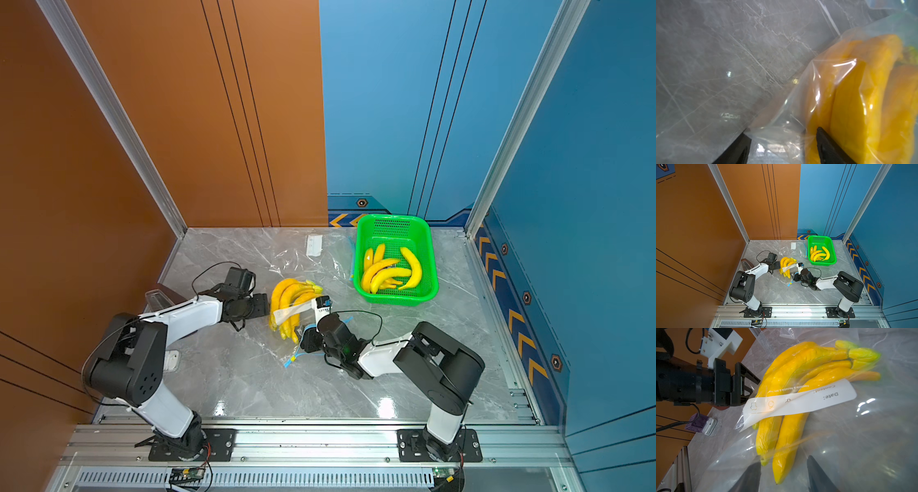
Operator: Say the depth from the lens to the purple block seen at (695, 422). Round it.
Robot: Roughly 36 cm from the viewpoint.
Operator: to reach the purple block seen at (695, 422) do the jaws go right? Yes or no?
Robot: No
